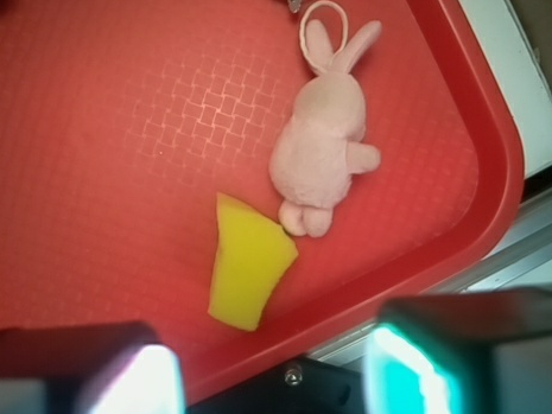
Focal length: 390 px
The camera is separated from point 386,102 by 8.3 inches.
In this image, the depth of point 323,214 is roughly 7.3 inches.
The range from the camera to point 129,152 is 8.0 inches.
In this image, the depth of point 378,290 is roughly 8.1 inches.
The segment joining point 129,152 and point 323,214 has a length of 4.2 inches.
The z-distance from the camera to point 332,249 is 8.4 inches.
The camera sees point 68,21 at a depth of 7.8 inches.
